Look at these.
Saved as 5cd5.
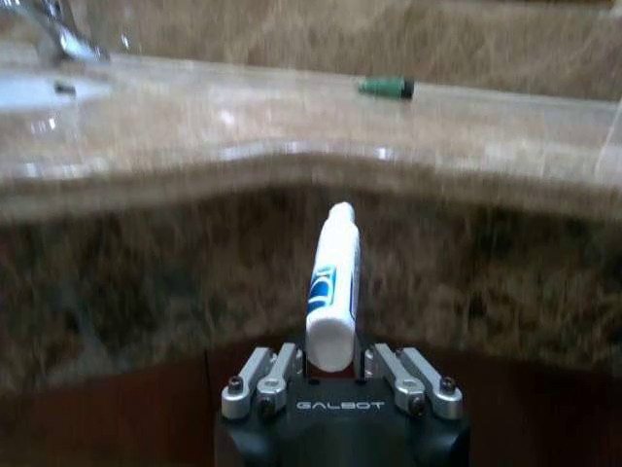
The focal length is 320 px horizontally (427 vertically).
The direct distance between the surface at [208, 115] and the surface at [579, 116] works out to 58 cm.
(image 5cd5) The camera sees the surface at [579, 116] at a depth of 52 cm.
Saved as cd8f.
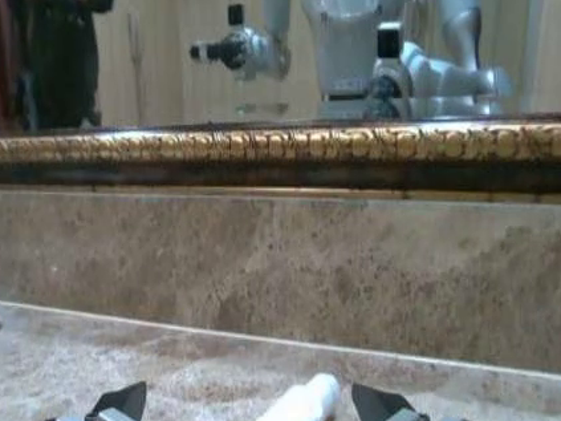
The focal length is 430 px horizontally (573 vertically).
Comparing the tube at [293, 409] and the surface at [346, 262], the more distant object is the surface at [346, 262].
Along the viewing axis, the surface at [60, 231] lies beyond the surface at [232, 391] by 11 cm.
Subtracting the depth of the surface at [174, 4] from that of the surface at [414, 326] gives -243 cm.
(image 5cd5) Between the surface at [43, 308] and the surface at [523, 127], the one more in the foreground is the surface at [43, 308].
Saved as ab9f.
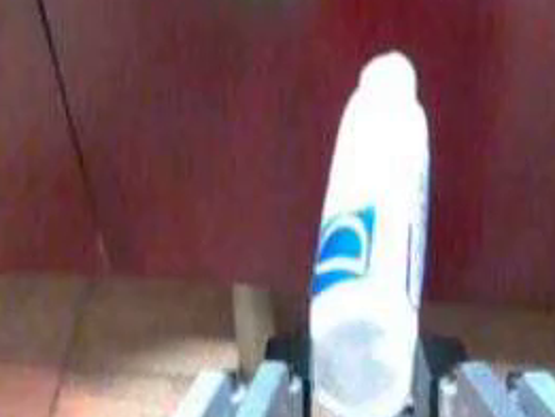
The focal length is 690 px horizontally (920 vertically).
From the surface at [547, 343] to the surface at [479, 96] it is 43 cm.
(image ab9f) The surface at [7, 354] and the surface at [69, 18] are 46 cm apart.
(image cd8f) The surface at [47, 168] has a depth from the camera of 50 cm.
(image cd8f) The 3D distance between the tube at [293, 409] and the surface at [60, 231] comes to 36 cm.
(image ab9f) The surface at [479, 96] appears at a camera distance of 50 cm.
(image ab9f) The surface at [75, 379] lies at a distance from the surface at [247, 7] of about 50 cm.
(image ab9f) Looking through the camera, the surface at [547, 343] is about 84 cm away.
